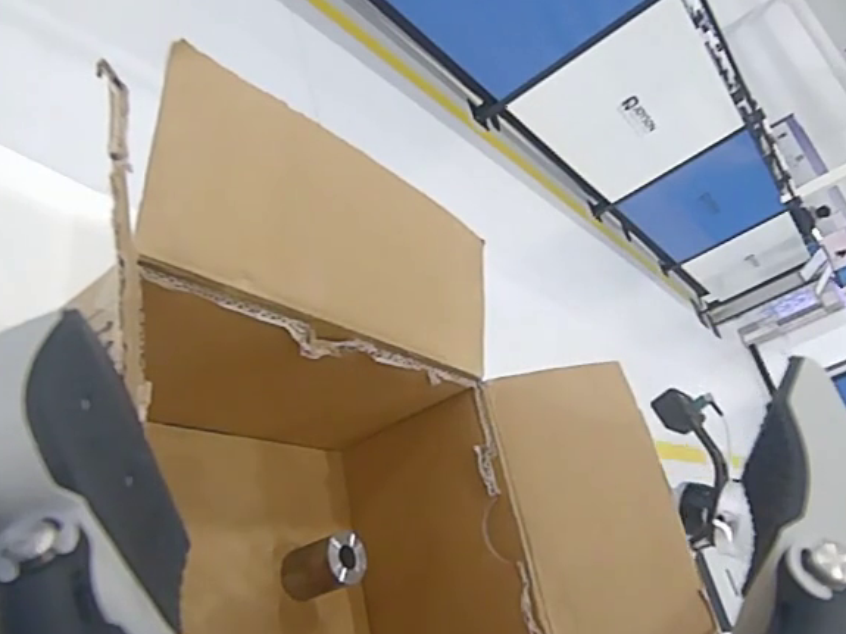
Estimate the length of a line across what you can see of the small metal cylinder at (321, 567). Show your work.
Real span ≈ 6.5 cm
Opposite edges: (281, 582), (365, 551)
Span in the image = √((365 − 281)² + (582 − 551)²) = 90 px
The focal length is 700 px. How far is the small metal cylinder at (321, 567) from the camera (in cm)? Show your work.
Depth = focal length × real span ÷ span in the image = 700 × 6.5 ÷ 90 = 50.6 cm
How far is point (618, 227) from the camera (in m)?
4.335
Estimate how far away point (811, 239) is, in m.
4.647
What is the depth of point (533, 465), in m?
0.525
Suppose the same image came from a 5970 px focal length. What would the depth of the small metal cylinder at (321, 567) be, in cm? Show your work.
Depth = focal length × real span ÷ span in the image = 5970 × 6.5 ÷ 90 = 431.2 cm
